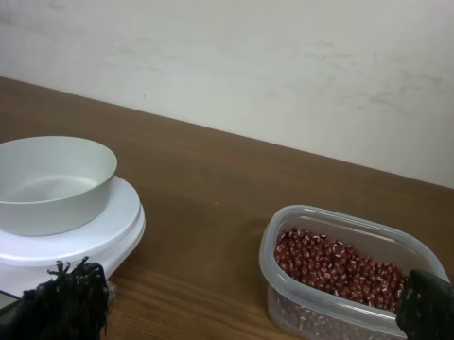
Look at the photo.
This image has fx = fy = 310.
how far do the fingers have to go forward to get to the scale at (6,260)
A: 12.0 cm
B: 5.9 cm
A
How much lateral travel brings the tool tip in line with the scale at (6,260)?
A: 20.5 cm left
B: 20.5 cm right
A
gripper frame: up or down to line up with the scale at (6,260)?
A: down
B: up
A
